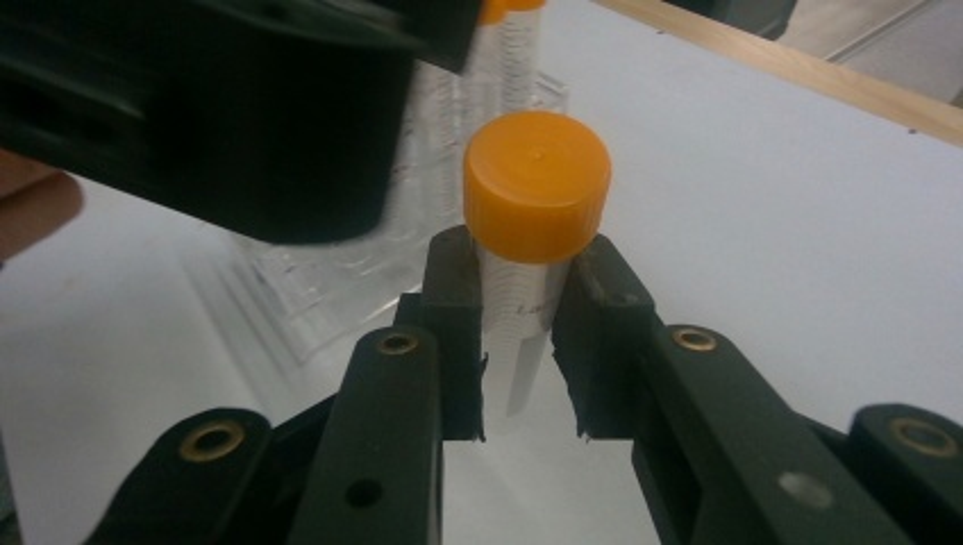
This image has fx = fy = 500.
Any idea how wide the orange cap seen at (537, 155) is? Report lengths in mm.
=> Around 18 mm
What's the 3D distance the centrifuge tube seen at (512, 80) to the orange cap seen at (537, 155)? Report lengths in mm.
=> Around 167 mm
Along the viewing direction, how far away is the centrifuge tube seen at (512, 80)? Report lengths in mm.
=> Around 214 mm
